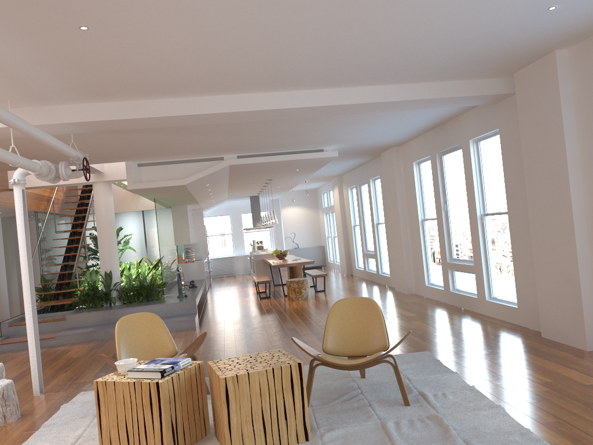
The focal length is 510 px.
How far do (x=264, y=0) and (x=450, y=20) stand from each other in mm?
1470

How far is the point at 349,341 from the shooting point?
434cm

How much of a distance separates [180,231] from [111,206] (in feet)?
12.3

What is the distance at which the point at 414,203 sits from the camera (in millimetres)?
8947

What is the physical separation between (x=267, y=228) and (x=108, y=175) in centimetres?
684

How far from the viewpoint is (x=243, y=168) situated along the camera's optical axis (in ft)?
29.1

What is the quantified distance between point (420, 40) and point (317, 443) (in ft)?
10.2

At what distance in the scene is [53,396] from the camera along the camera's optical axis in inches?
198

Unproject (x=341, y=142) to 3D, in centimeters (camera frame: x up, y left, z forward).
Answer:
(129, -73, 831)

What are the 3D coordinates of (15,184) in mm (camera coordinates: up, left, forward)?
(377, 2791, 5098)

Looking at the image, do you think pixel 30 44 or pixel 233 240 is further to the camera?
pixel 233 240

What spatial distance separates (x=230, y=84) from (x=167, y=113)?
29.3 inches

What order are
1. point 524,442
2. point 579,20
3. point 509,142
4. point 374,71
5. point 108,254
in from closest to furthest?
point 524,442
point 579,20
point 374,71
point 509,142
point 108,254

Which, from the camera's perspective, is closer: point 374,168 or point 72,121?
point 72,121

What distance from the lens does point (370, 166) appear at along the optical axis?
11.3 metres

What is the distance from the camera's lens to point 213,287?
563 inches

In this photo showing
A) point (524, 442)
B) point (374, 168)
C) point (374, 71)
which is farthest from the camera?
point (374, 168)

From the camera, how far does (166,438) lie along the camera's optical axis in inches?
126

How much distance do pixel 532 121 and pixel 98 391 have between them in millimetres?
4652

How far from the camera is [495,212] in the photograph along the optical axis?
6555 mm

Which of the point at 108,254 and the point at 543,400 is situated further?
the point at 108,254

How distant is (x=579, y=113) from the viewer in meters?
4.70

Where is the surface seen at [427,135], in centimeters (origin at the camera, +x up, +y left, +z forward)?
(137, -207, 815)
